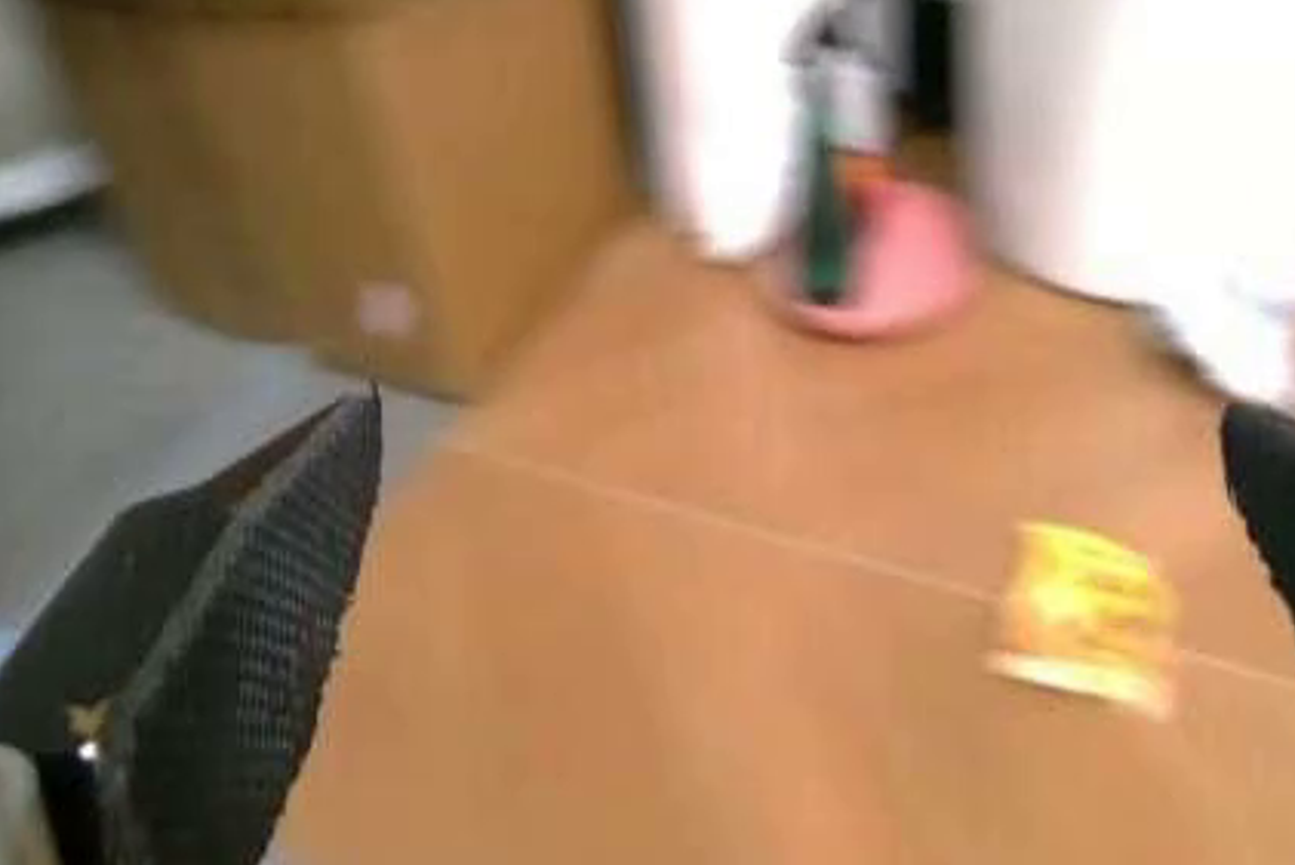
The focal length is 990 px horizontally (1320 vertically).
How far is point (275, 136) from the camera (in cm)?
94.5
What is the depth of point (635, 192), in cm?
120.8
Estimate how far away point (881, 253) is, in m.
1.01
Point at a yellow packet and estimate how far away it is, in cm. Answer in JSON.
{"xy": [1090, 611], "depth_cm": 69.6}
